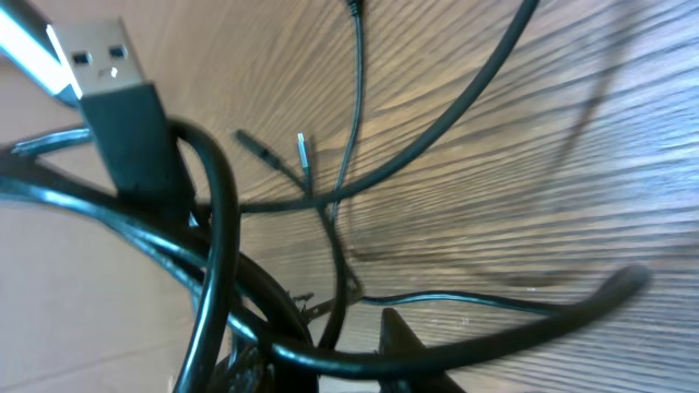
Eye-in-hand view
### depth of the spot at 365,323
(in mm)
Its depth is about 255 millimetres.

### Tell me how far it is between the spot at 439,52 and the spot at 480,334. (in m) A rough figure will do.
About 0.15 metres apart.

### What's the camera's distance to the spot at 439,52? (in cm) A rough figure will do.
Estimated at 19 centimetres.

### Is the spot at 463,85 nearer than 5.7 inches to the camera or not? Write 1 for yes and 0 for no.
0

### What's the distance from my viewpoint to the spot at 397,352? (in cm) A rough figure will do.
Close to 7 centimetres.

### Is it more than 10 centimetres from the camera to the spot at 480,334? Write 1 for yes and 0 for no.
1

